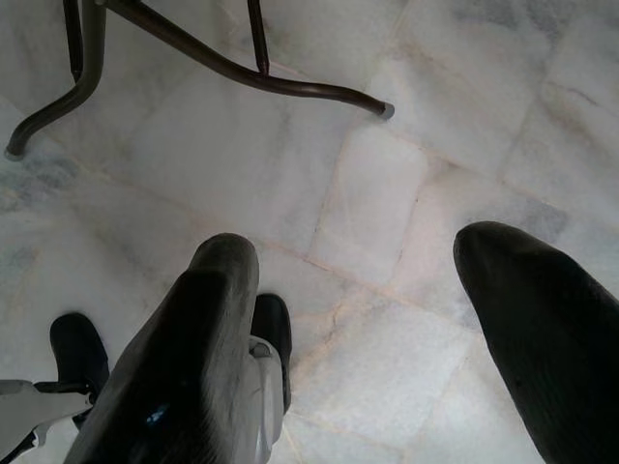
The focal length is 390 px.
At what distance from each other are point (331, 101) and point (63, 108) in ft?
1.294

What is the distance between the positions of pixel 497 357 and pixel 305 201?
56.2 cm

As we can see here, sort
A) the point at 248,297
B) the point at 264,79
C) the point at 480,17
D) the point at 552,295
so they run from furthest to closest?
the point at 480,17, the point at 264,79, the point at 248,297, the point at 552,295

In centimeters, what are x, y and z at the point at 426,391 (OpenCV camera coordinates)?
(18.5, 26.2, 62.3)

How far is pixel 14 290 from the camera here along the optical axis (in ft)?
2.038

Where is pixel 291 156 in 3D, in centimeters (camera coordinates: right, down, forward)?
(-3.0, -11.8, 64.4)

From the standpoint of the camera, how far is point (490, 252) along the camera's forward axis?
8.7cm

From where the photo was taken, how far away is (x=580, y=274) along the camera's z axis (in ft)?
0.229

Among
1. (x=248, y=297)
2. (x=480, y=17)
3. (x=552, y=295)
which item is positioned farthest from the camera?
(x=480, y=17)

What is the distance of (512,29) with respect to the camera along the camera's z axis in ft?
2.194

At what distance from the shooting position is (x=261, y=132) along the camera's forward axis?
2.119 ft

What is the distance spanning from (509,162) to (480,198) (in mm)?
79

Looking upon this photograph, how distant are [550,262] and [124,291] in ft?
2.151

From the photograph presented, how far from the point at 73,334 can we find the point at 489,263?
26.25 inches

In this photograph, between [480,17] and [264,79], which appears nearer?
[264,79]

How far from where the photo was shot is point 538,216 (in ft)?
2.119

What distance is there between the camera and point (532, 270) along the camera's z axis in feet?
0.243

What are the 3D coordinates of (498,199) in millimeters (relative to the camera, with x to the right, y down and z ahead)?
(312, -47, 646)

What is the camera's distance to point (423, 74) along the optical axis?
0.658 meters

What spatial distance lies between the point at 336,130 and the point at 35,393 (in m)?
0.533

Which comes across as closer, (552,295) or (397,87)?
(552,295)

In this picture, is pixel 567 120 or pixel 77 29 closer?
pixel 77 29

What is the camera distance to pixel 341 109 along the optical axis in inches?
25.61
